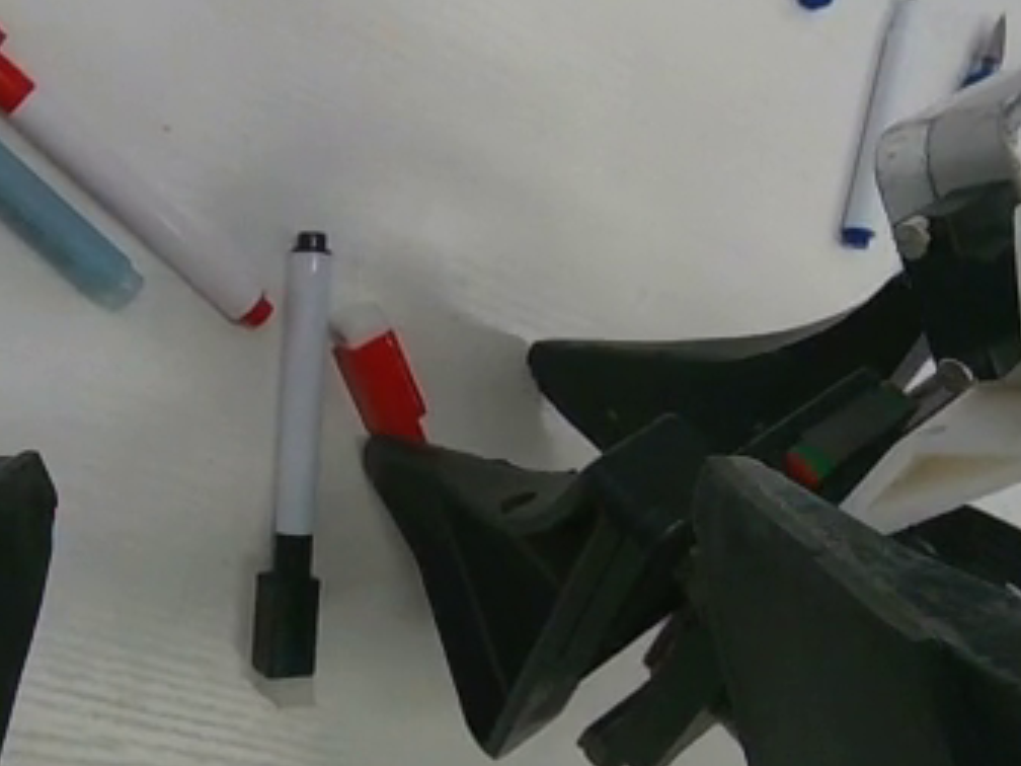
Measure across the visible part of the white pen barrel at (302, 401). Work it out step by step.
True size: about 7.0 cm
Edges: (295, 534), (312, 236)
Size in the image = sqrt((312 - 295)^2 + (534 - 236)^2) = 298 px
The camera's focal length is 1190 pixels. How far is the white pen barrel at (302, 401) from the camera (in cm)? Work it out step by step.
Depth = focal length * true size / size in the image = 1190 * 7.0 / 298 = 28.0 cm
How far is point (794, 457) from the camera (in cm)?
18.9
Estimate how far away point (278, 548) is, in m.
0.279
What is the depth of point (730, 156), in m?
0.350
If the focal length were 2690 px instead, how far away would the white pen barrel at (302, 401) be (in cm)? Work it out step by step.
Depth = focal length * true size / size in the image = 2690 * 7.0 / 298 = 63.2 cm
